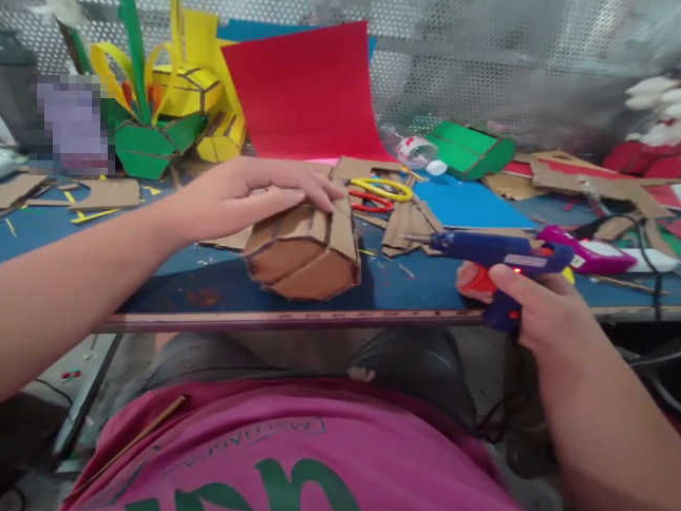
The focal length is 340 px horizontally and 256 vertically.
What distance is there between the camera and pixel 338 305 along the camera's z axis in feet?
1.07

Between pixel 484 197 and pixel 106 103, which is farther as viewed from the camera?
pixel 484 197

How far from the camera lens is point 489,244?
0.27 metres

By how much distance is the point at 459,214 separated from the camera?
524mm

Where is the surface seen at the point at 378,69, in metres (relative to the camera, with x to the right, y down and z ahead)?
(0.070, -0.474, 0.651)

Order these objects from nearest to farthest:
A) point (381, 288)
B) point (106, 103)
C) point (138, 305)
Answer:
1. point (138, 305)
2. point (381, 288)
3. point (106, 103)

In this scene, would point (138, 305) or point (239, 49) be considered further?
point (239, 49)

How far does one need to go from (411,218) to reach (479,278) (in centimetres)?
20.3

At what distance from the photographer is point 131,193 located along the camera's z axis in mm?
423

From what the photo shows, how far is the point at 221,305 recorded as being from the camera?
29.8 centimetres

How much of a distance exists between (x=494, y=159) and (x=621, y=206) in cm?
23.6

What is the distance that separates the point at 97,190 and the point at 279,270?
340mm

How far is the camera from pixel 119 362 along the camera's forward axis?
3.347 ft

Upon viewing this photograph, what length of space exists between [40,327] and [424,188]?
561mm

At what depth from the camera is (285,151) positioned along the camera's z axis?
646 mm

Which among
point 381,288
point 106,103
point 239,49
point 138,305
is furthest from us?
point 239,49

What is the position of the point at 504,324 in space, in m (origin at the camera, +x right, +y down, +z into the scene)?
(0.139, 0.079, 0.312)

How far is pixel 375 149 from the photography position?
676 millimetres

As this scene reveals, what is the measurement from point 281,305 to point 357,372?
21.3cm

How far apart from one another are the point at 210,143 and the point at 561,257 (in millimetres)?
524

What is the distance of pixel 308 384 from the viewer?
429 millimetres

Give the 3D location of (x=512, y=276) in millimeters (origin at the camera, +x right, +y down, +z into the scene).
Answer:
(127, 21, 271)

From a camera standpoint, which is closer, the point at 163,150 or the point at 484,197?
the point at 163,150
